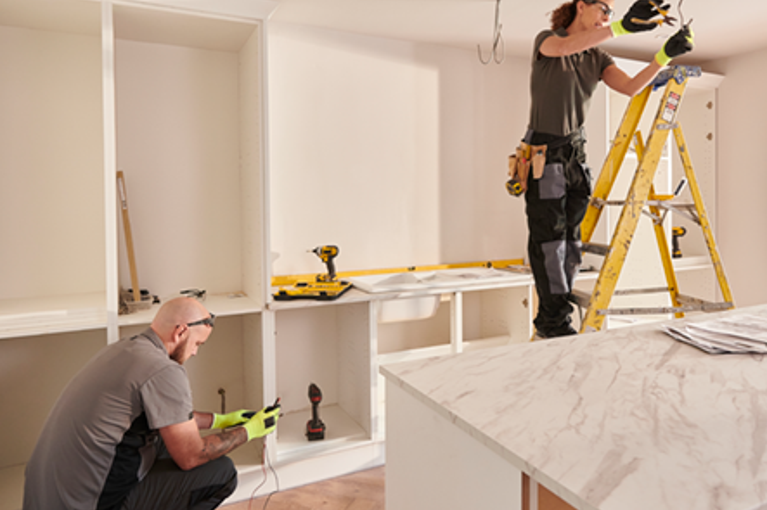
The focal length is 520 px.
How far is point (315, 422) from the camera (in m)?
2.613
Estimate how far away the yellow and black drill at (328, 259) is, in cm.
280.3
